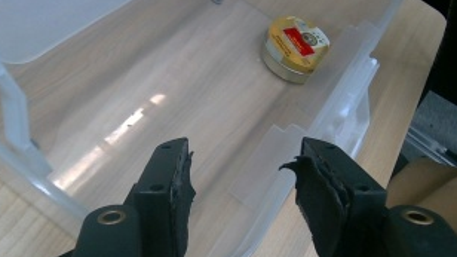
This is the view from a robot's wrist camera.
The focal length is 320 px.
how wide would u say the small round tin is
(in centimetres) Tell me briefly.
Something like 5.6 centimeters.
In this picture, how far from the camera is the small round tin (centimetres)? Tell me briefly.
31.0 centimeters, roughly.
